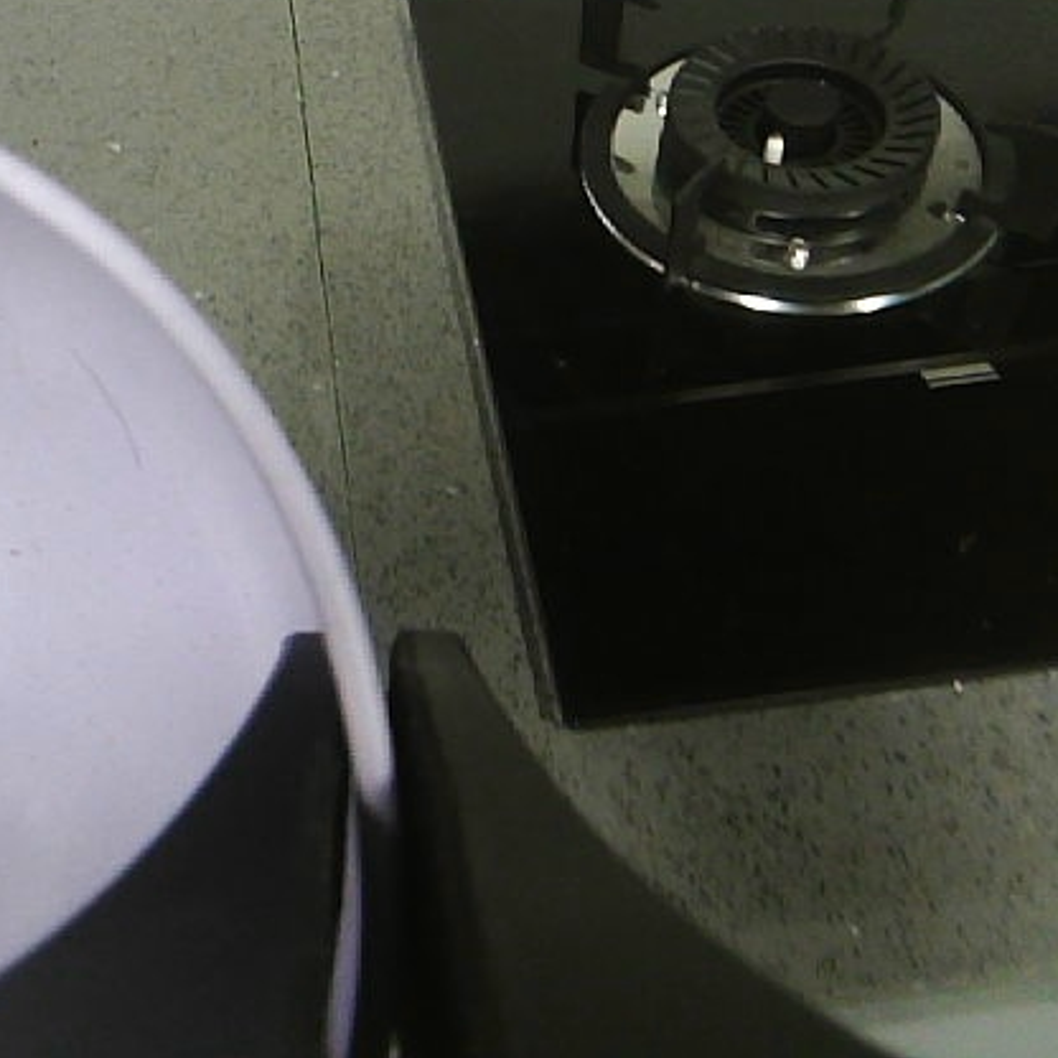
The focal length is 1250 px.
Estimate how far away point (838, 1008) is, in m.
0.344
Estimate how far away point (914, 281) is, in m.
0.488
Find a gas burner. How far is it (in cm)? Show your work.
Position in the image: (792, 171)
Endpoints: (601, 215), (974, 136)
Size in the image = sqrt((974 - 601)^2 + (215 - 136)^2) = 381 px
True size ≈ 16.2 cm
Distance from the camera = focal length * true size / size in the image = 1250 * 16.2 / 381 = 53.1 cm
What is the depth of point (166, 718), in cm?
14.2
